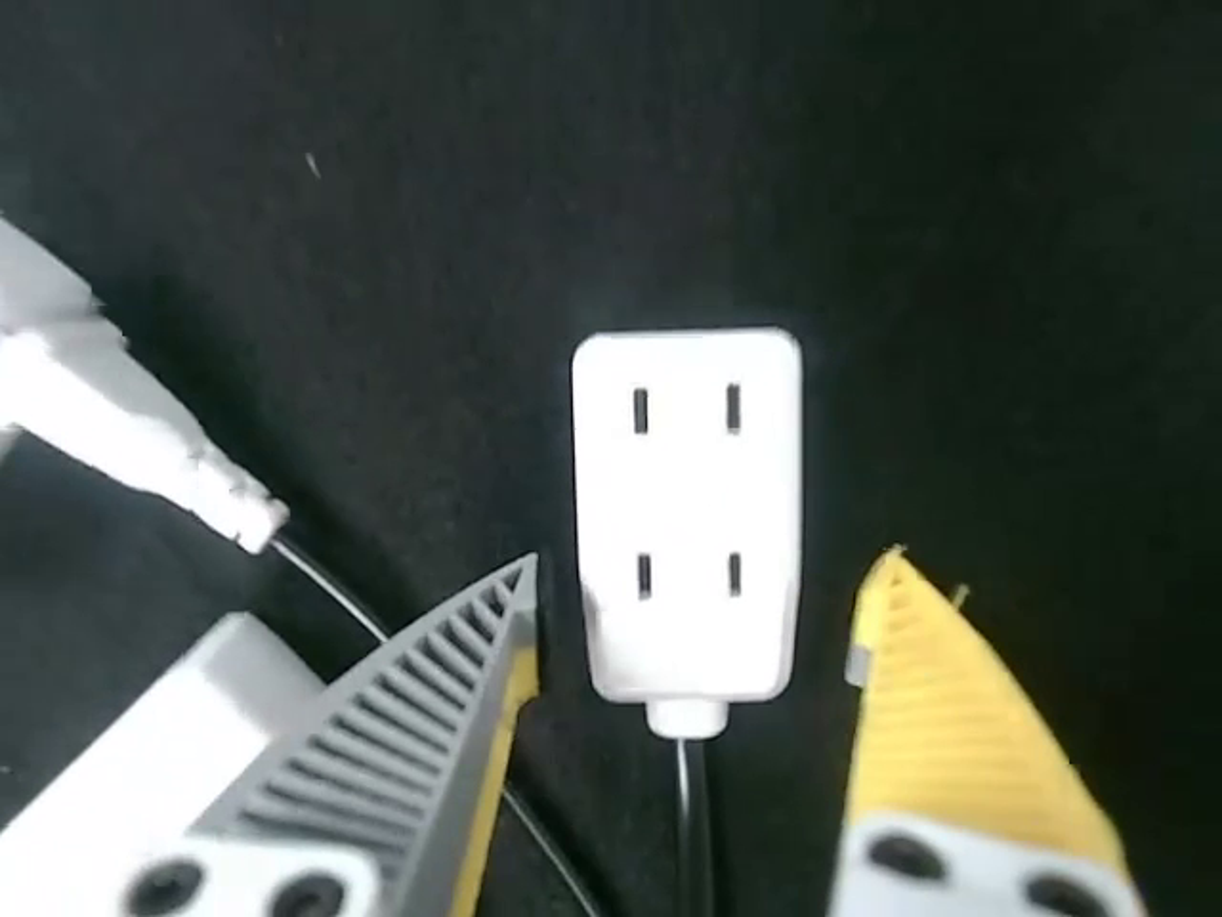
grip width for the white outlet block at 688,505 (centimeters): 3.1
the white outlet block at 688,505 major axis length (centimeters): 5.7
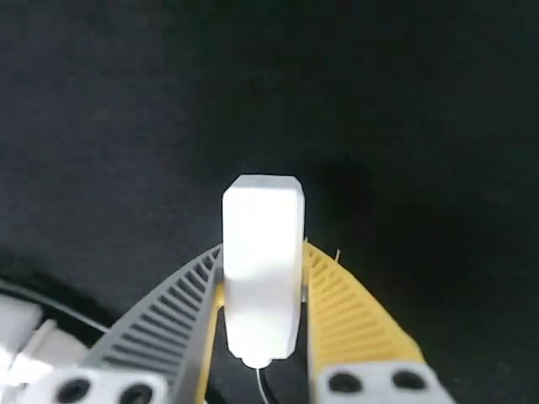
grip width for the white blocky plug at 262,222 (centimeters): 2.2
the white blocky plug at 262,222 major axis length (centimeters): 5.7
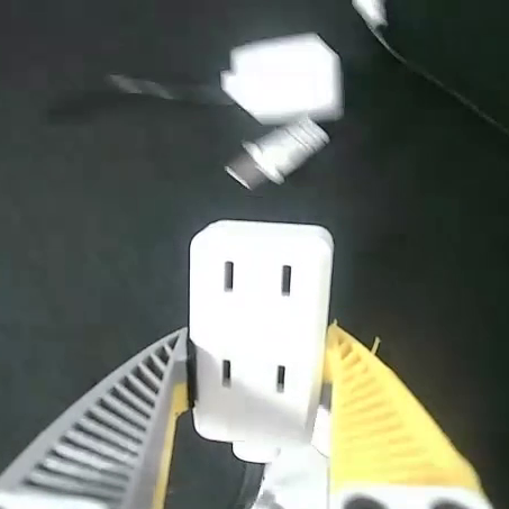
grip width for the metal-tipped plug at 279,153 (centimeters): 2.7
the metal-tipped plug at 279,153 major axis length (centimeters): 5.2
